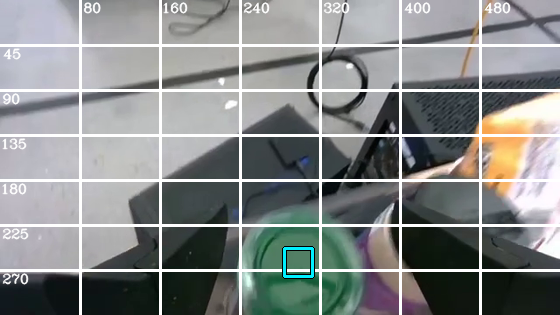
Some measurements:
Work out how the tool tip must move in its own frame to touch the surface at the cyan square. left 0.2in, down 0.4in and back 0.7in
